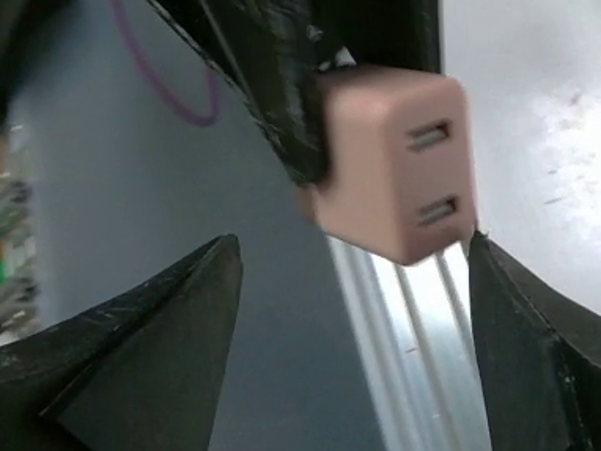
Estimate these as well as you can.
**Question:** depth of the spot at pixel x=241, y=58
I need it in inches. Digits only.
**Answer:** 5.7

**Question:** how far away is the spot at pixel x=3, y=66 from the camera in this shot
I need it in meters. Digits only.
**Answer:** 0.781

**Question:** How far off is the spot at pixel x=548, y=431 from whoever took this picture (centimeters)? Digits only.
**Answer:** 7.4

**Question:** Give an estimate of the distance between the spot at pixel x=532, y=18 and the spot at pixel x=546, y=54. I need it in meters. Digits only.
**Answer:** 0.024

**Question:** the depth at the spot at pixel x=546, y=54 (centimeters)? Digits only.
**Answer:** 30.9

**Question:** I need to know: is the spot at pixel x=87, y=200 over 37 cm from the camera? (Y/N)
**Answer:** Y.

